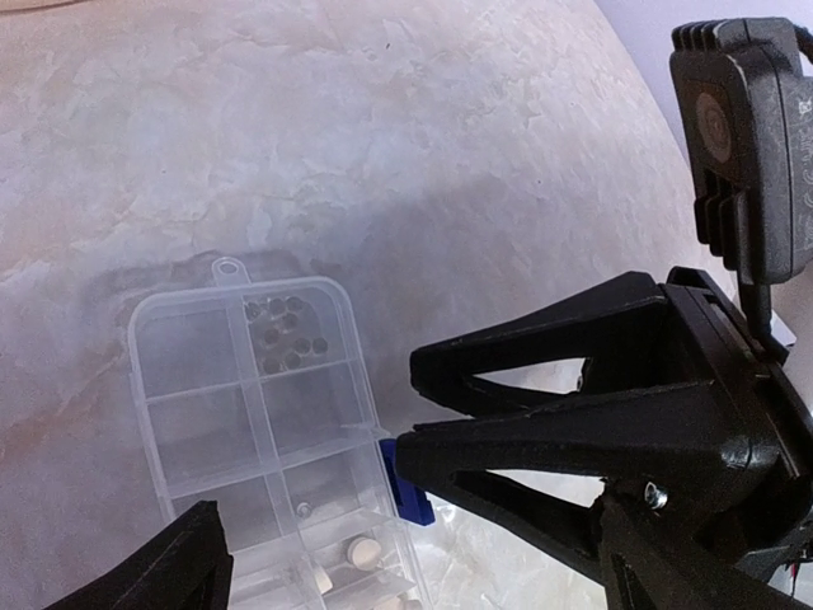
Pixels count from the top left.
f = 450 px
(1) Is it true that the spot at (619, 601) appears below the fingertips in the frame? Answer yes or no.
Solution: Yes
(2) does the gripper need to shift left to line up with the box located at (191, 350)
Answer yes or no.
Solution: Yes
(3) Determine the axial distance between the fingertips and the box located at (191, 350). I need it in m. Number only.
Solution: 0.043
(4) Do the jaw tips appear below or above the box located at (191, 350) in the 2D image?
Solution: Below
